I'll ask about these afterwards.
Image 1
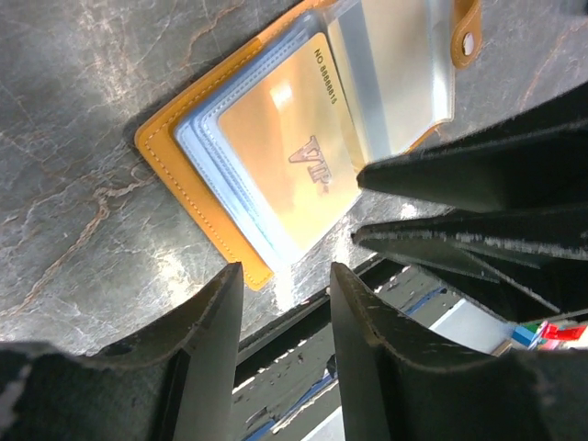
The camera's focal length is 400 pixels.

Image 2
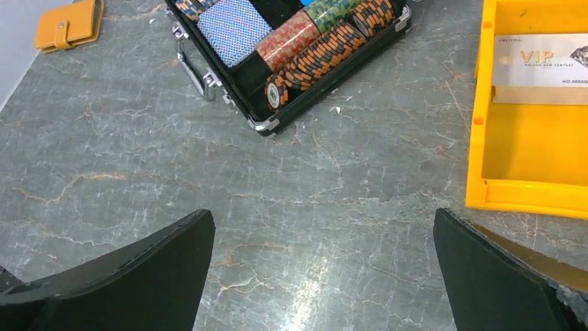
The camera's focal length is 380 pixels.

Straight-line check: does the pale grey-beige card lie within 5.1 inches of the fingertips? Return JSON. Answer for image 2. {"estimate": false}
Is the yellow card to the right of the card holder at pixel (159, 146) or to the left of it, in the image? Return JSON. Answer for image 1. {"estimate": "right"}
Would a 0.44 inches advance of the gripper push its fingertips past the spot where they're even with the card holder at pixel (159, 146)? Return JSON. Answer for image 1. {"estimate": false}
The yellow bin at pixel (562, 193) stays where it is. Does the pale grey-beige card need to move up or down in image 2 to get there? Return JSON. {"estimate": "down"}
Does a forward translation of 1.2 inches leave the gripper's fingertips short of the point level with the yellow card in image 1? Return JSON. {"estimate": true}
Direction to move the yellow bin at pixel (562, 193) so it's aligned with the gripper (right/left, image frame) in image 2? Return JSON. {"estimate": "left"}
